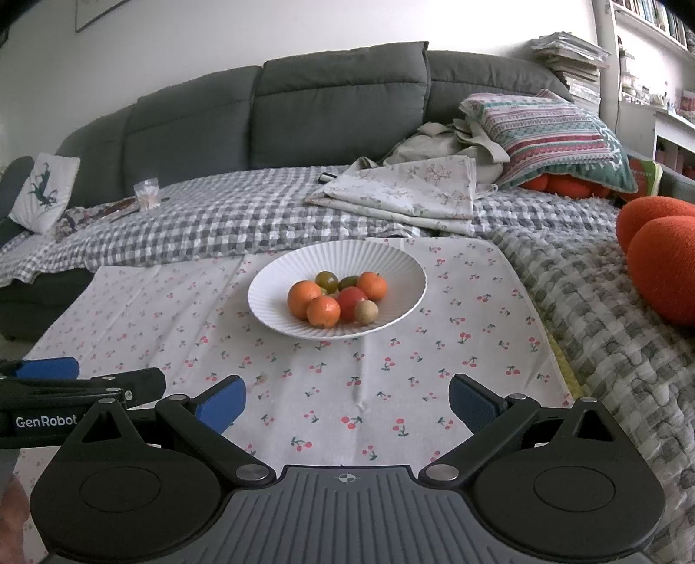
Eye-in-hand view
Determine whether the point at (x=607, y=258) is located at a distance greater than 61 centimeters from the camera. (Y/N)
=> N
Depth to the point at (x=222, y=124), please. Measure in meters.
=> About 0.971 meters
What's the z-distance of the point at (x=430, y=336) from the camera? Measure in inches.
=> About 13.9 inches
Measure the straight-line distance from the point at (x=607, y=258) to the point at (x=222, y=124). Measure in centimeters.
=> About 117.1 centimeters
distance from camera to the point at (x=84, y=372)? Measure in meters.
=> About 0.335 meters
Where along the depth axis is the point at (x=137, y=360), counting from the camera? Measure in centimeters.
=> About 35.7 centimeters
